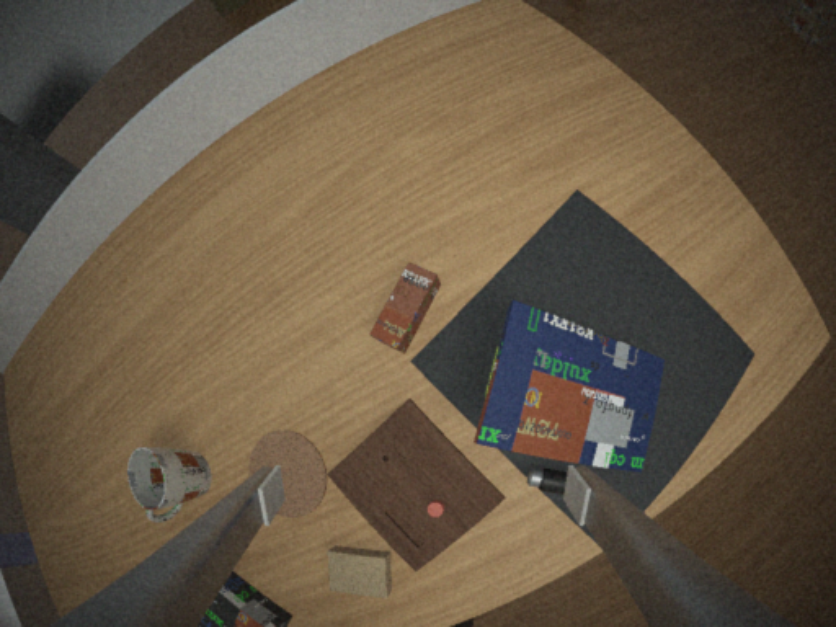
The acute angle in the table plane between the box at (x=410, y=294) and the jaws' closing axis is 62 degrees.
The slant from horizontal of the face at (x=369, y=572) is 0 degrees.
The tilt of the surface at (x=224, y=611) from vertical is 89 degrees.
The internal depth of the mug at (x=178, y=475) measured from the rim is 8 cm.
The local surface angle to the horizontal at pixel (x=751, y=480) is 0 degrees.
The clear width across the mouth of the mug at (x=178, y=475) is 7 cm.
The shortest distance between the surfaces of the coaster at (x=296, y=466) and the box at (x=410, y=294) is 14 cm.
